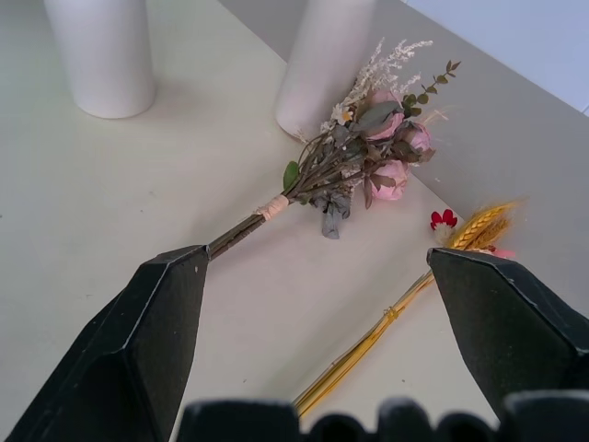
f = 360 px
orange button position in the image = No orange button in view
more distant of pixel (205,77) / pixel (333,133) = Pixel (205,77)
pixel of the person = Not in view
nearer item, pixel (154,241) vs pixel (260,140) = Pixel (154,241)
